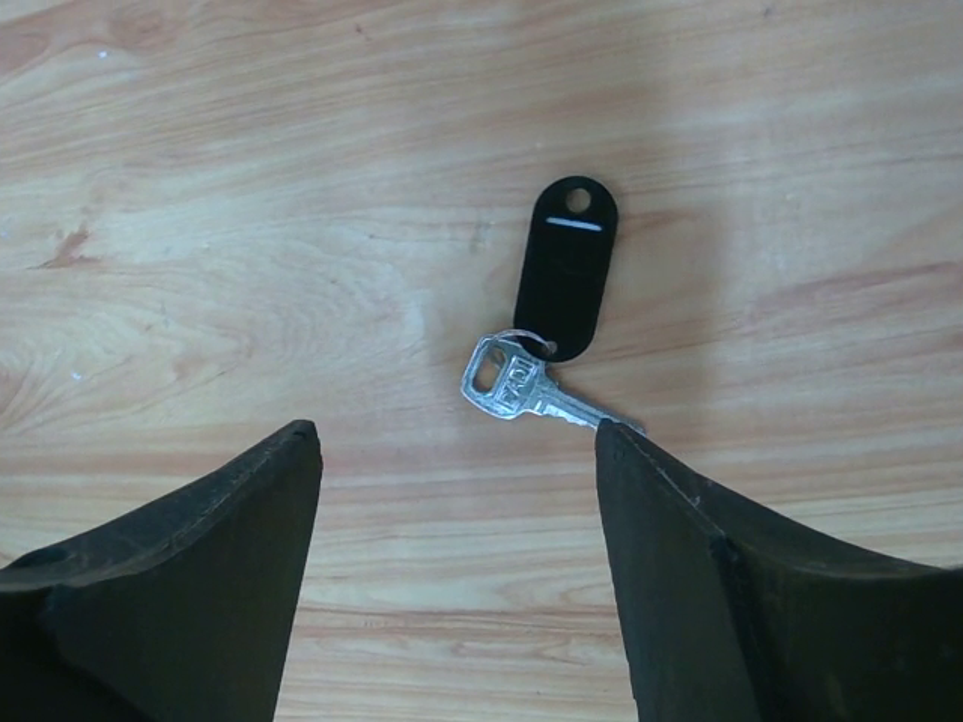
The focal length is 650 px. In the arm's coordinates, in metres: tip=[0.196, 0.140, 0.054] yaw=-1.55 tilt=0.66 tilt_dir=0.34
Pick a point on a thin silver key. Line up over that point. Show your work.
Thin silver key: pixel (524, 391)
Spot straight below the gripper: (474, 384)
Gap right in the image ≈ 0.015 m
Gap up in the image ≈ -0.001 m
Image right, in the arm's axes = (cos(yaw), sin(yaw)) = (cos(-1.55), sin(-1.55)) = (0.021, -1.000)
Image up, in the arm's axes = (-sin(yaw), cos(yaw)) = (1.000, 0.021)
Move = gap right × image right + gap up × image up = 0.015 × (0.021, -1.000) + (-0.001) × (1.000, 0.021) = (-0.001, -0.015) m
Target = tip + move = (0.196, 0.140) + (-0.001, -0.015) = (0.195, 0.125) m
Distance to move = √((-0.001)² + (-0.015)²) = 0.015 m
Lined up already (within 0.02 m)? 0.015 < 0.02, so yes
